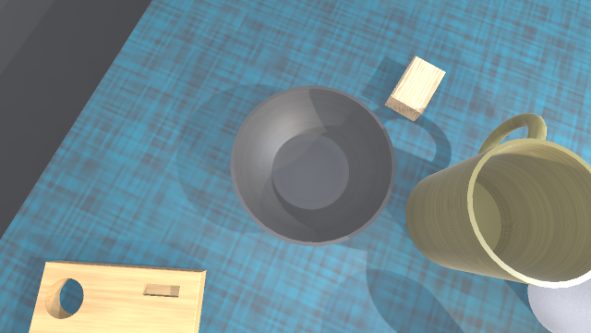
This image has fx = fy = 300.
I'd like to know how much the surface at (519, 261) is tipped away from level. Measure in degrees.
90
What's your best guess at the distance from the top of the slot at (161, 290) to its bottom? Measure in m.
0.006
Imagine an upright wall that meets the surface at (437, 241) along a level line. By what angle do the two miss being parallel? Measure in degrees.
0
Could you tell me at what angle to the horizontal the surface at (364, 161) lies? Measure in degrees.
46
